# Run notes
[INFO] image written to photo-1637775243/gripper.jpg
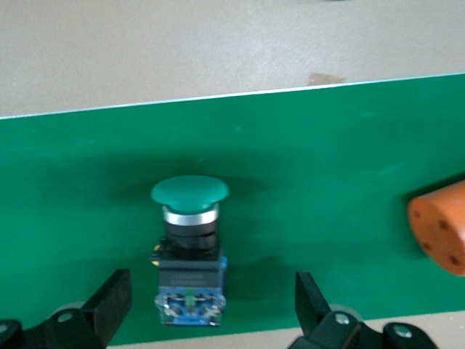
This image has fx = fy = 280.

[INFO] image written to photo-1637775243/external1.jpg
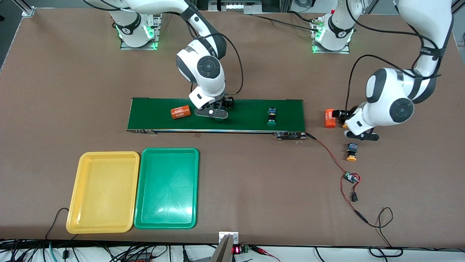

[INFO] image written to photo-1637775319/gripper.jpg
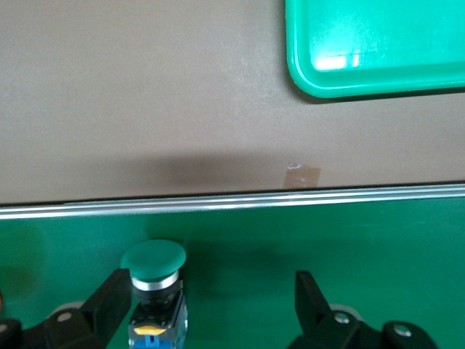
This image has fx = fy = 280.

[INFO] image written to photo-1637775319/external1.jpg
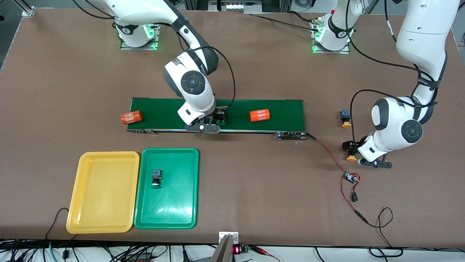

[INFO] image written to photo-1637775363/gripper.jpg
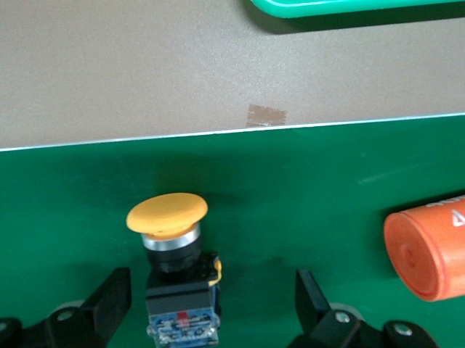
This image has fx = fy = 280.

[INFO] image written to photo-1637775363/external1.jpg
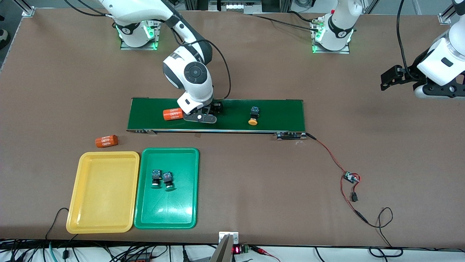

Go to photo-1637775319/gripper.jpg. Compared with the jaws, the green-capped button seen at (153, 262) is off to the left.
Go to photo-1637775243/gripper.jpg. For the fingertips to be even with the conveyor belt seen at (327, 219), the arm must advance 0.5 centimetres.
